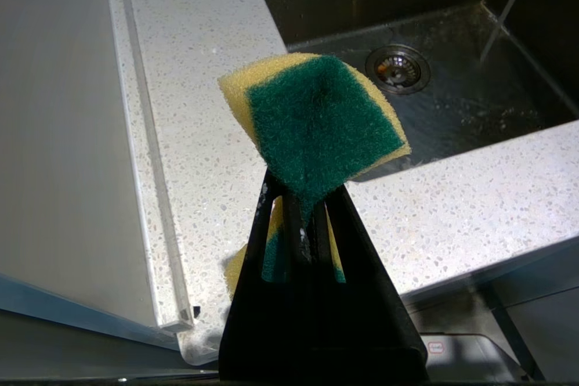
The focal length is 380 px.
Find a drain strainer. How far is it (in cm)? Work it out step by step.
Location: (396, 65)
Edge pixels: (366, 69), (429, 69)
Apparent span = 429 - 366 = 63 px
Physical span ~ 11.6 cm
Depth = focal length * physical span / apparent span = 380 * 11.6 / 63 = 70.0 cm
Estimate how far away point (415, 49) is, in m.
0.71
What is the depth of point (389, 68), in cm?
69.4
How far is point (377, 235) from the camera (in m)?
0.27
